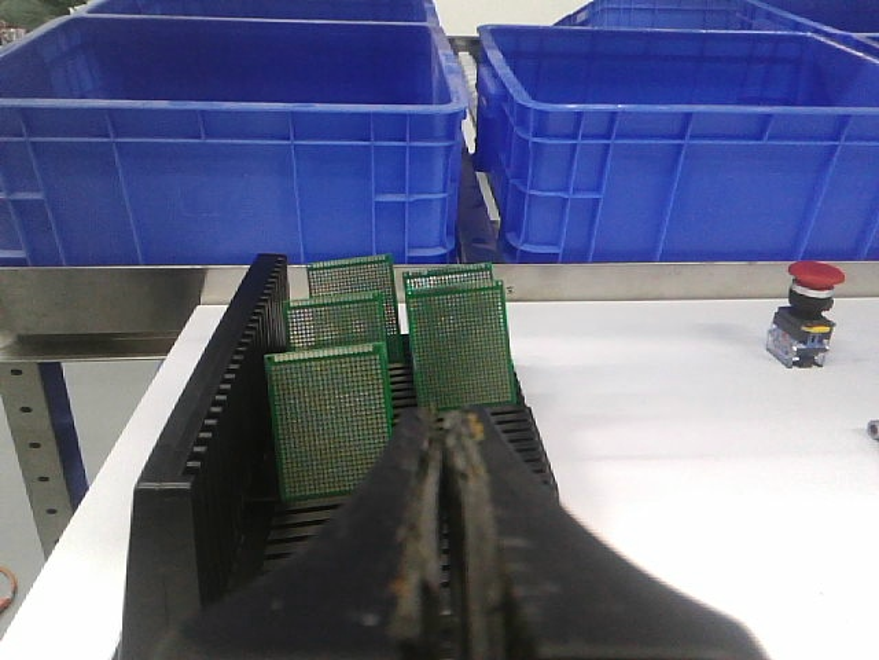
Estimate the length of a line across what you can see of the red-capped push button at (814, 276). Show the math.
Physical size ≈ 3.5 cm
Edges: (793, 276), (843, 276)
Apparent size = 843 - 793 = 50 px
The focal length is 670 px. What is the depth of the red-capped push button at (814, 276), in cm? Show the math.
Distance from the camera = focal length · physical size / apparent size = 670 · 3.5 / 50 = 46.9 cm
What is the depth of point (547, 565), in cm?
6.8
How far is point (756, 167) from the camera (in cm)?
59.2
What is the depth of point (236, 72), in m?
0.808
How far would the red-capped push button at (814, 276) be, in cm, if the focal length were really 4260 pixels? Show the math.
Distance from the camera = focal length · physical size / apparent size = 4260 · 3.5 / 50 = 298.2 cm
